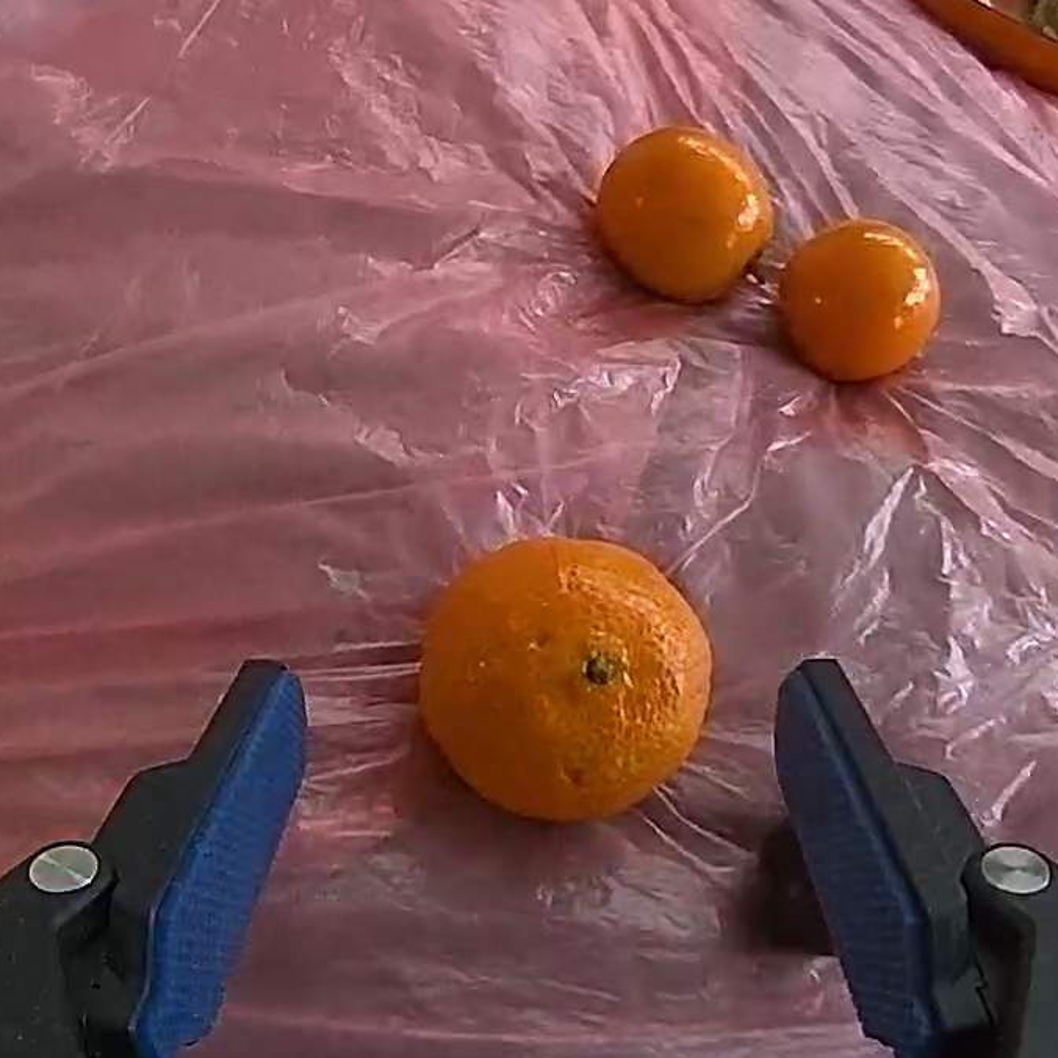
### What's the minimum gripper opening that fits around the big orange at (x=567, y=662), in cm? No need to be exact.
~4 centimetres

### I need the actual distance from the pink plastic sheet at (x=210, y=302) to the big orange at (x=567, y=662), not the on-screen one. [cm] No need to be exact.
~10 centimetres

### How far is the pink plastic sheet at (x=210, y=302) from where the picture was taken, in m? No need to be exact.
~0.18 metres

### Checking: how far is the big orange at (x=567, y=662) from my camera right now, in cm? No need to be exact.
~13 centimetres

